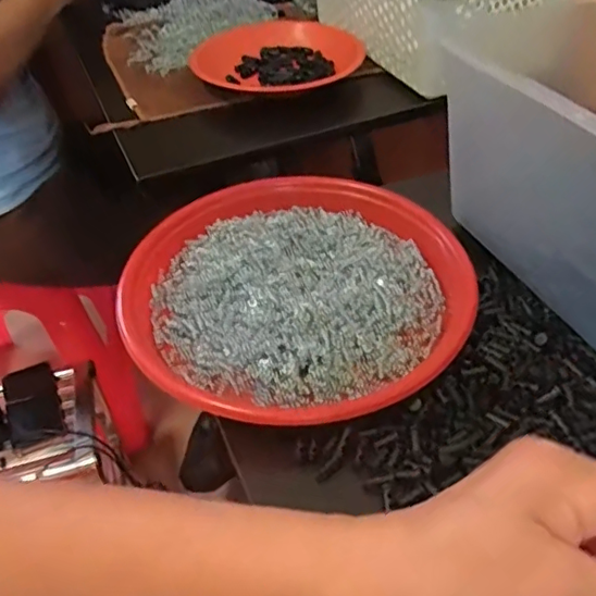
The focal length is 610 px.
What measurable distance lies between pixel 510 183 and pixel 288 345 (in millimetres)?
200

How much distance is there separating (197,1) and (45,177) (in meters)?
0.336

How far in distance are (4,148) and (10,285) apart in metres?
0.223

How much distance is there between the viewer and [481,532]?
211 mm

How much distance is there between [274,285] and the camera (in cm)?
42.6

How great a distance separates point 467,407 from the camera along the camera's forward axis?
1.169 feet

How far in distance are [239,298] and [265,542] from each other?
0.673 ft

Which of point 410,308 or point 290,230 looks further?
point 290,230

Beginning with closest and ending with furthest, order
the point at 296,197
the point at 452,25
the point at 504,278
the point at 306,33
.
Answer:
the point at 504,278, the point at 296,197, the point at 452,25, the point at 306,33

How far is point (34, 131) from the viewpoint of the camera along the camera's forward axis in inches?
34.72

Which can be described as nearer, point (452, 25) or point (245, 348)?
point (245, 348)

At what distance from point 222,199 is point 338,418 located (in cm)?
23.0

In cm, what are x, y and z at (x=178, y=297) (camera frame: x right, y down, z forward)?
(-8.4, 0.0, 43.1)

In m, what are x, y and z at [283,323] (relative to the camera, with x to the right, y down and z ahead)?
(-0.010, 0.017, 0.394)

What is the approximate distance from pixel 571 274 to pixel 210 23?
621 millimetres

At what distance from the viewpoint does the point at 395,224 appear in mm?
488

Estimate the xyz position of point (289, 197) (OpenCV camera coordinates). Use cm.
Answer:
(-0.7, -8.4, 50.7)

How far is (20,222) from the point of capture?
2.888 ft

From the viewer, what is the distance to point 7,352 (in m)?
1.485

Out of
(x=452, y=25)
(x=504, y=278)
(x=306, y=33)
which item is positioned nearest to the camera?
(x=504, y=278)

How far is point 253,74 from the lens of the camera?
0.713 m

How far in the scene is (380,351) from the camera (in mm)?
391

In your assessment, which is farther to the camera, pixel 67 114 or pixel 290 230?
pixel 67 114
